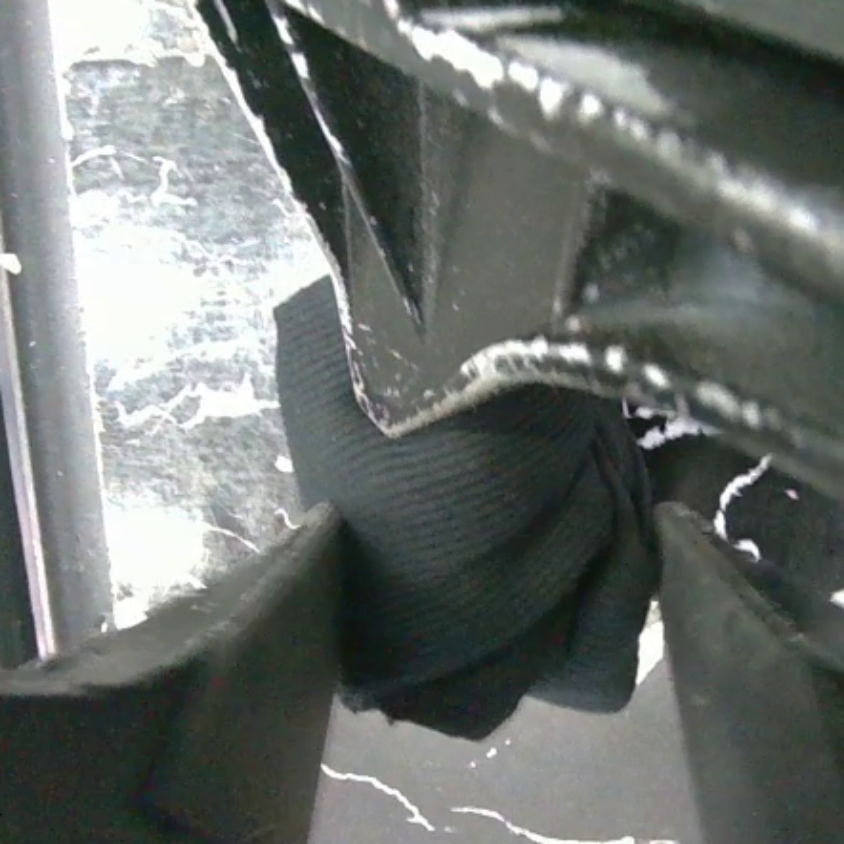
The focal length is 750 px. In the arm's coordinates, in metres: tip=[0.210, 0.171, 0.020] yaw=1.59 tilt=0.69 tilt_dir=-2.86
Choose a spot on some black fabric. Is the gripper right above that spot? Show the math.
Black fabric: at (503, 558)
Going straight down, the gripper lands at: (504, 493)
Offset right in the picture ≈ 0.005 m
Offset up in the picture ≈ -0.003 m
Picture right, in the arm's axes = (cos(yaw), sin(yaw)) = (cos(1.59), sin(1.59)) = (-0.019, 1.000)
Picture up, in the arm's axes = (-sin(yaw), cos(yaw)) = (-1.000, -0.019)
Move = offset right × picture right + offset up × picture up = 0.005 × (-0.019, 1.000) + (-0.003) × (-1.000, -0.019) = (0.003, 0.005) m
Target = tip + move = (0.210, 0.171) + (0.003, 0.005) = (0.213, 0.176) m
Length of the move = √(0.003² + 0.005²) = 0.006 m
Lined up (within 0.02 m)? 0.006 < 0.02, so yes
